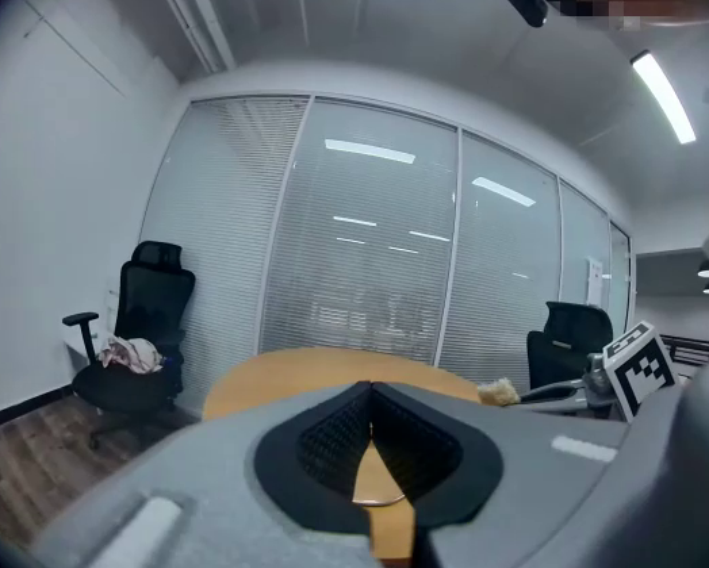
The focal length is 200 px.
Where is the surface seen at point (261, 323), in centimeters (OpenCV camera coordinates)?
(-55.5, 23.8, 116.4)

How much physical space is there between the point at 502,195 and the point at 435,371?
1.343 m

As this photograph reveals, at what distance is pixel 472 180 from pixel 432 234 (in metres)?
0.549

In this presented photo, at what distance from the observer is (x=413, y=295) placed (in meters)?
1.202

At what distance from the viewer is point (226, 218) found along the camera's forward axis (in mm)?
1161

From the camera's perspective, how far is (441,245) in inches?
47.59

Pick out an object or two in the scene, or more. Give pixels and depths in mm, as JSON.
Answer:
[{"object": "table", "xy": [295, 365], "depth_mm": 781}]

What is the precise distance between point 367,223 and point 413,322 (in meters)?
0.665

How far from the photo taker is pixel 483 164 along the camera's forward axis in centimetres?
122.6

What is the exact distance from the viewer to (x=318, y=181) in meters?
1.190

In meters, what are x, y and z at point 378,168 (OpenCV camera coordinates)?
(0.145, -0.747, 1.202)

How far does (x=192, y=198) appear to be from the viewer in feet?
3.769

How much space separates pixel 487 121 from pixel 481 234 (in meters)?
1.093

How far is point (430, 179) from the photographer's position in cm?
121.0

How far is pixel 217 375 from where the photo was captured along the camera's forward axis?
1163 mm
